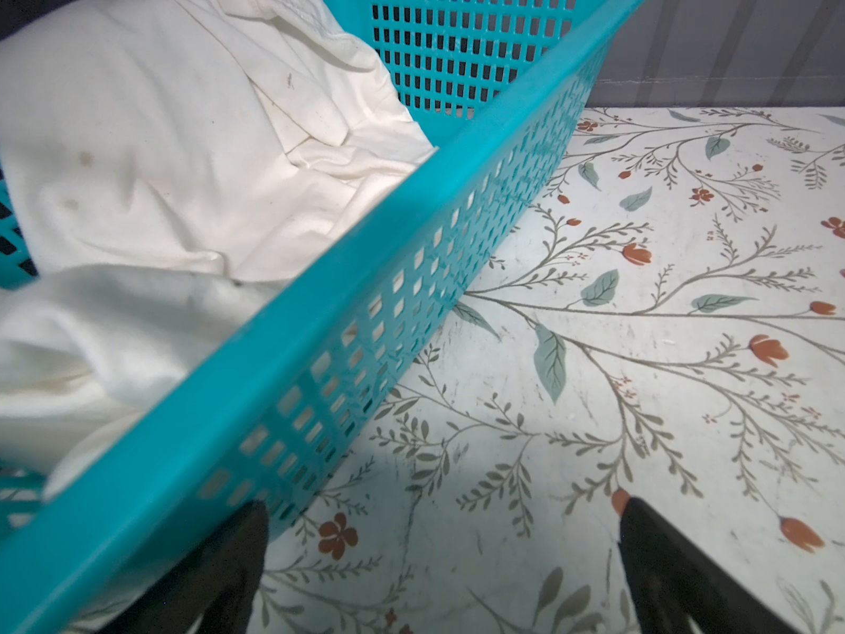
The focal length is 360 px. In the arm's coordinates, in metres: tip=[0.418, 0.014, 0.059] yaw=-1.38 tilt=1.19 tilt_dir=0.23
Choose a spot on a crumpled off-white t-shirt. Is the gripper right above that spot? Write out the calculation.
Crumpled off-white t-shirt: at (154, 192)
Where the gripper would land: (451, 556)
Gap right in the image ~ -0.165 m
Gap up in the image ~ 0.167 m
Image right, in the arm's axes = (cos(yaw), sin(yaw)) = (cos(-1.38), sin(-1.38)) = (0.190, -0.982)
Image up, in the arm's axes = (-sin(yaw), cos(yaw)) = (0.982, 0.190)
Move = gap right * image right + gap up * image up = -0.165 * (0.190, -0.982) + 0.167 * (0.982, 0.190) = (0.133, 0.194) m
New position = tip + move = (0.418, 0.014) + (0.133, 0.194) = (0.551, 0.208) m
Distance to move = sqrt(0.133**2 + 0.194**2) = 0.235 m
Lined up (within 0.02 m)? 0.235 >= 0.02, so no
